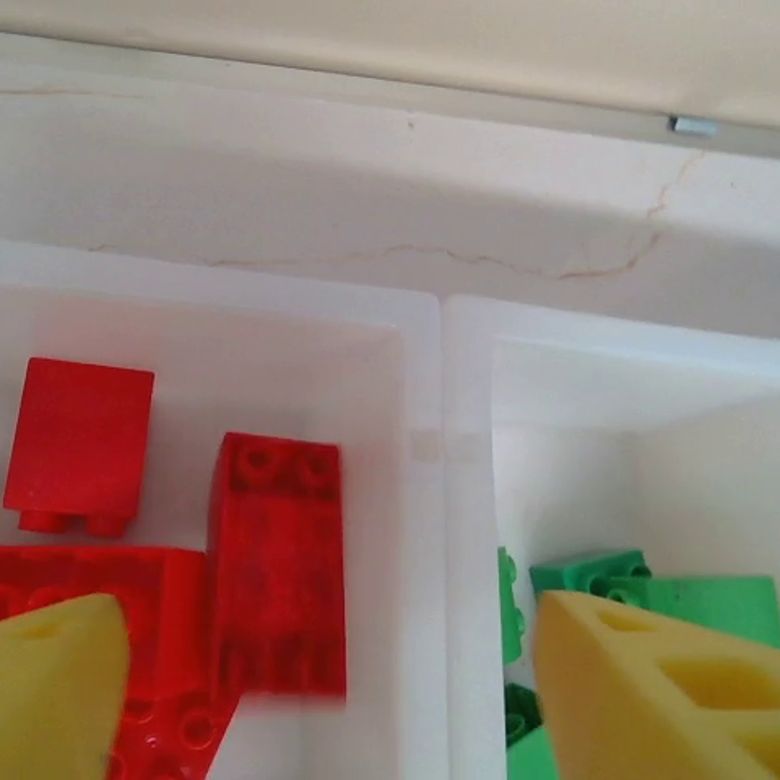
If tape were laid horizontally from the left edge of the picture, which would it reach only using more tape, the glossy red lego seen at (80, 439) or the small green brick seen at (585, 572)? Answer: The small green brick.
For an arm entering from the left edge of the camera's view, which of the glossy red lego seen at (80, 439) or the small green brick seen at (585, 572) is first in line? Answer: The glossy red lego.
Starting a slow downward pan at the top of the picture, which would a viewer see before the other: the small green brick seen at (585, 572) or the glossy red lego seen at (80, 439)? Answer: The glossy red lego.
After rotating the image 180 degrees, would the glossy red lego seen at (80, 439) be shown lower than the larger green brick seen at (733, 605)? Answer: Yes.
